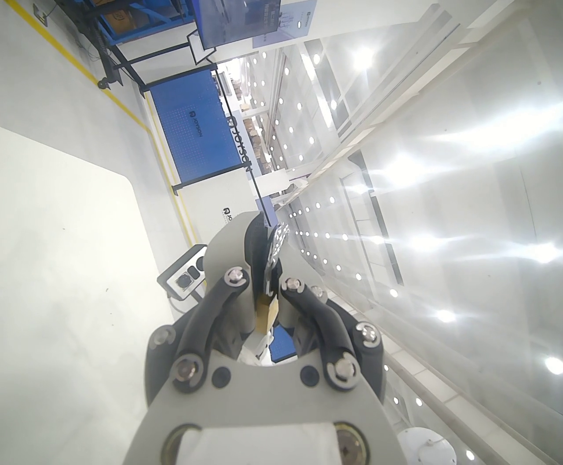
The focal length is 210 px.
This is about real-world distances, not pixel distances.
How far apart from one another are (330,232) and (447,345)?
3911 millimetres

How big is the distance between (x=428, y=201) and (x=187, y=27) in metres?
4.691

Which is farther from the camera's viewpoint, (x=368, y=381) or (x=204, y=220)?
(x=204, y=220)

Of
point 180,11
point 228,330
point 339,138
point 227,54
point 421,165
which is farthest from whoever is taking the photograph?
point 339,138

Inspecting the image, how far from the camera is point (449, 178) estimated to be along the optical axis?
3.596 metres

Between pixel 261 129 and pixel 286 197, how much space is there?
2.218 meters

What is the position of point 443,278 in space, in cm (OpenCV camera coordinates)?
(348.1, 95.0, 416.6)

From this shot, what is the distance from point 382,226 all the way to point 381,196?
0.743 meters

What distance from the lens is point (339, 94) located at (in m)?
4.331

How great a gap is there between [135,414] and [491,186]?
4.799 meters

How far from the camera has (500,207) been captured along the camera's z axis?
3.120 m

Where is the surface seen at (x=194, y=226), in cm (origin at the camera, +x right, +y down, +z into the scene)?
(-110.5, -8.5, 293.3)

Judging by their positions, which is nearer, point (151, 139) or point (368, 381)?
point (368, 381)

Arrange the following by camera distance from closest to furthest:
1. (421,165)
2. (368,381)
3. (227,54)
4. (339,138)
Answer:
(368,381), (227,54), (421,165), (339,138)

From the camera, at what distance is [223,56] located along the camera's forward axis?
262.9 cm

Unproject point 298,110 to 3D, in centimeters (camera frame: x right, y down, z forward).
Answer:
(63.7, -308.0, 525.9)

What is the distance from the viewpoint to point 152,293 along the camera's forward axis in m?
0.534

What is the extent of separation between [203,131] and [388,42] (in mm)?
3389

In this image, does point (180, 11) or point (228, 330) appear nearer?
point (228, 330)

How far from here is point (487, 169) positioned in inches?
123.47

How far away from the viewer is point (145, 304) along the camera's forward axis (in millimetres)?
488

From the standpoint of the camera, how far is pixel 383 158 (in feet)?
14.674

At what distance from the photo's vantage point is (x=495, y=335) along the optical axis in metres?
3.624
